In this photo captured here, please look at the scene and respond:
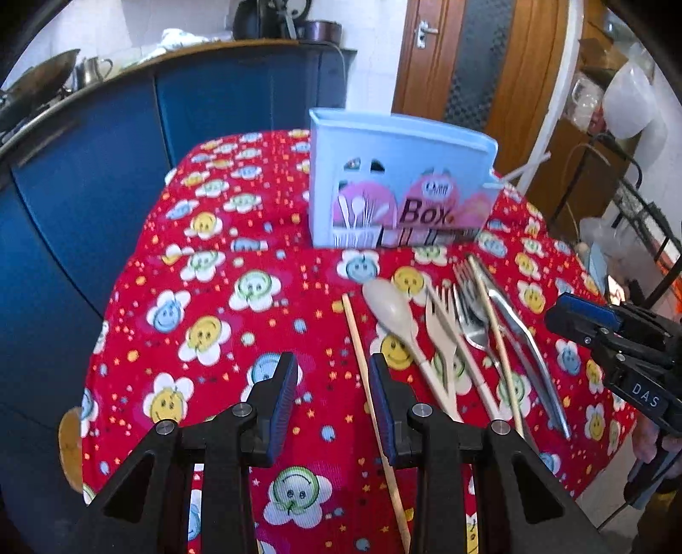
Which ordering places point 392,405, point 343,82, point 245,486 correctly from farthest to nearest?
point 343,82 → point 392,405 → point 245,486

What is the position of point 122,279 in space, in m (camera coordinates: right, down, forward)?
(-0.197, -0.012, 0.185)

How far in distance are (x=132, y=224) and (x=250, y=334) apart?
57.8cm

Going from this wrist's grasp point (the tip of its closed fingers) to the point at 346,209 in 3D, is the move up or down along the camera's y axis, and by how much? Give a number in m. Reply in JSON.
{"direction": "up", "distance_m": 0.099}

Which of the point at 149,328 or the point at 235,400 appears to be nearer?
the point at 235,400

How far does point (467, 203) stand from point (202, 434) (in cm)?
25.5

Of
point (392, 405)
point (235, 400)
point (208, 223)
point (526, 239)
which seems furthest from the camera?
point (526, 239)

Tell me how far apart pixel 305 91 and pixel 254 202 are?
39.94 inches

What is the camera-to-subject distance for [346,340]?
17.5 cm

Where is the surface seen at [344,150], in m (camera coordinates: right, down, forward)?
(0.006, -0.099, 0.166)

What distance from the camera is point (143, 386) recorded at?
0.136 meters

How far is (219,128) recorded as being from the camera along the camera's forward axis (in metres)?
0.619

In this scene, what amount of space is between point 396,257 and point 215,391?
6.99 inches

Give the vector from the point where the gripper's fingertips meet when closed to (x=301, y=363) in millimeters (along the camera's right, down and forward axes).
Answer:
(-21, 11, 32)

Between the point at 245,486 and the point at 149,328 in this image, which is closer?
the point at 245,486

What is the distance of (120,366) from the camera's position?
139 mm

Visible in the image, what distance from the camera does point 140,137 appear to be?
397mm

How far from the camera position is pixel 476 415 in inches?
5.55

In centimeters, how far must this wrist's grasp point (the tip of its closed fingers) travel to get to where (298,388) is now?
4.0

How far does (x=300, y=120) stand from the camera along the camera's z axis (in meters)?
0.995

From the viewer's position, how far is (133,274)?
0.189 meters

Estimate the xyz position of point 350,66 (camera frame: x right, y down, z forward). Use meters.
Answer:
(0.086, -1.313, 1.111)

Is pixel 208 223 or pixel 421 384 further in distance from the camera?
pixel 208 223

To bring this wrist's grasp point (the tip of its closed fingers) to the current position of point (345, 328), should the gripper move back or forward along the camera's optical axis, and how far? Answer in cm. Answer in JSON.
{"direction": "forward", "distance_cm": 4.8}

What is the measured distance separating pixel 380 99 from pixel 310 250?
1507 millimetres

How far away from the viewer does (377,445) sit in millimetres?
133

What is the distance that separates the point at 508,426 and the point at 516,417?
0.111 m
